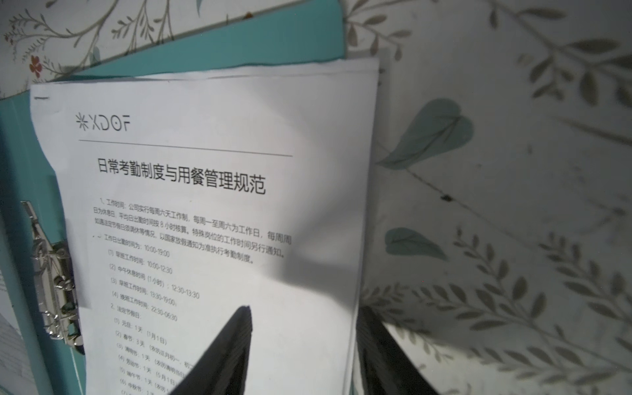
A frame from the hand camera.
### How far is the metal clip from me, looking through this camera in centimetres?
16.5

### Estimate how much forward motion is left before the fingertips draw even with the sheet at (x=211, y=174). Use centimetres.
4.3

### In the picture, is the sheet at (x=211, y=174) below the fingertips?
no

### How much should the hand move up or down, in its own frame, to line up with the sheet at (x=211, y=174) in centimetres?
up 4.4

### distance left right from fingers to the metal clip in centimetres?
left 18.4

